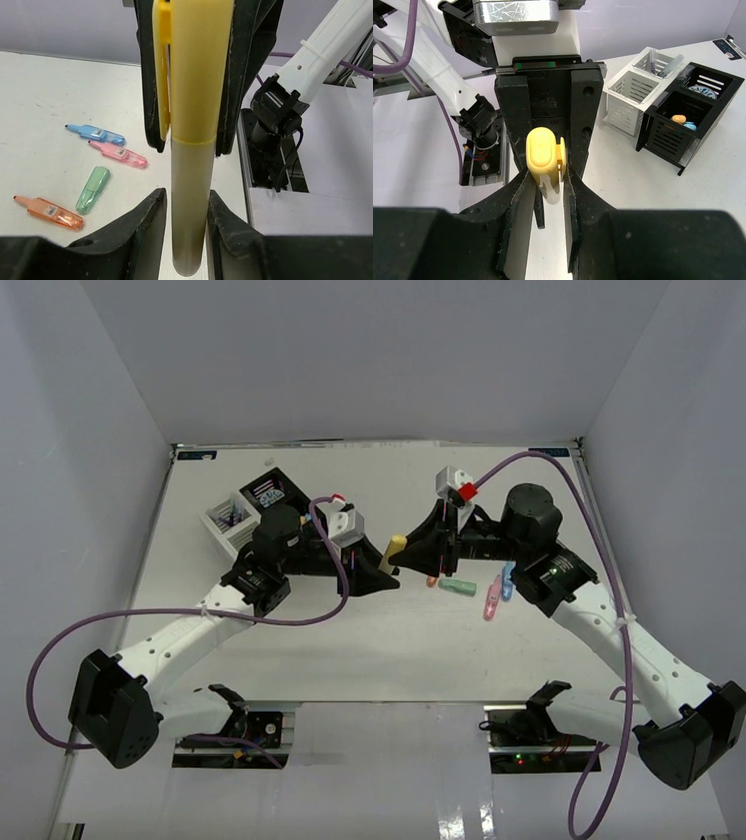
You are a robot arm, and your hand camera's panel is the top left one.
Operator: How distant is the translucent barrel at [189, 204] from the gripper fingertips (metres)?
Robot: That's about 0.051 metres.
